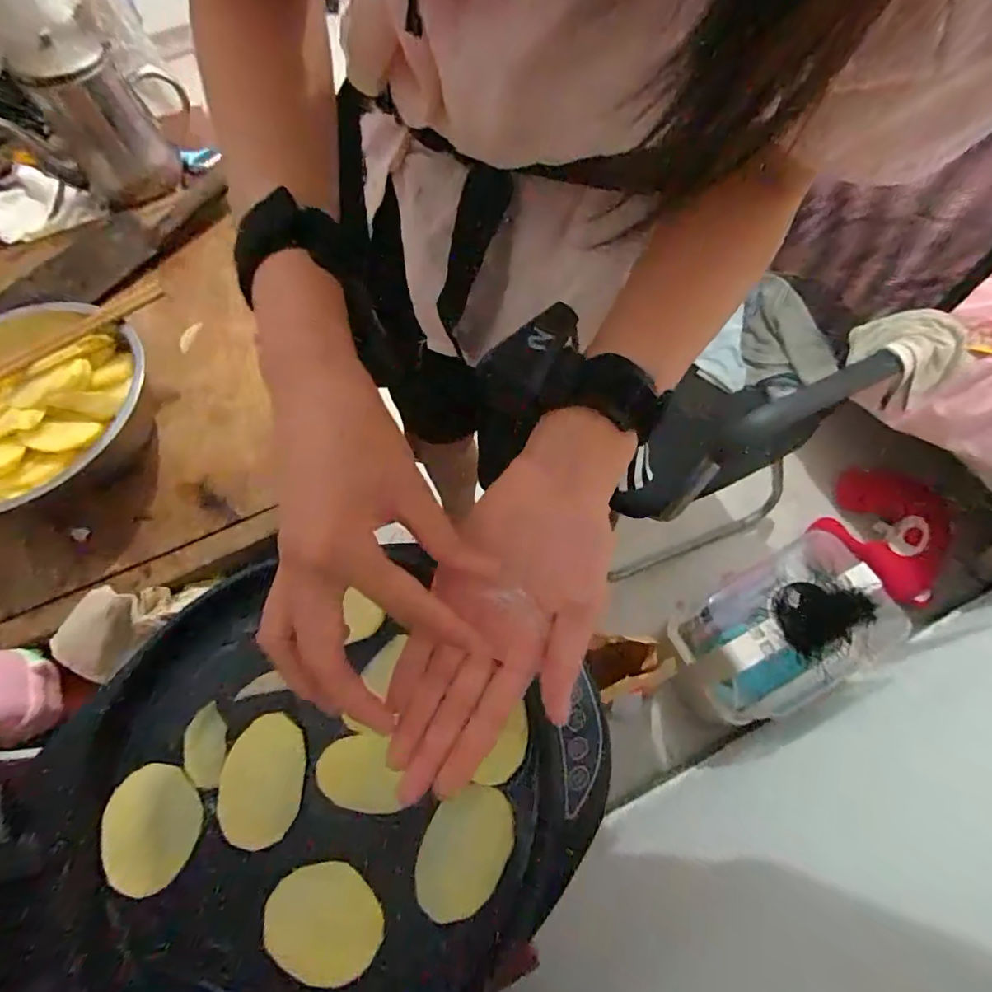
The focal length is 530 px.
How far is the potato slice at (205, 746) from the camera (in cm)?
38.8
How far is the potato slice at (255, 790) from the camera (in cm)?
37.1
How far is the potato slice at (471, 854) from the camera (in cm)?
35.5
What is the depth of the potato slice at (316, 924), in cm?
33.5
